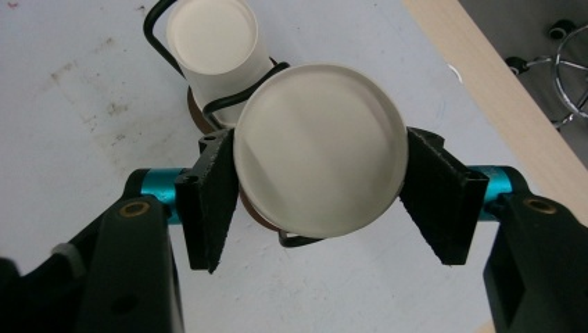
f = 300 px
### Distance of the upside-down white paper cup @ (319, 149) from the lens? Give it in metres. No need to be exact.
0.10

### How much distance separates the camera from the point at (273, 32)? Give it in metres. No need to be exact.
0.33

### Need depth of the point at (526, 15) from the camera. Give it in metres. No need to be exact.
1.07

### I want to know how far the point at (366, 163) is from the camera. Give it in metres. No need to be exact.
0.10

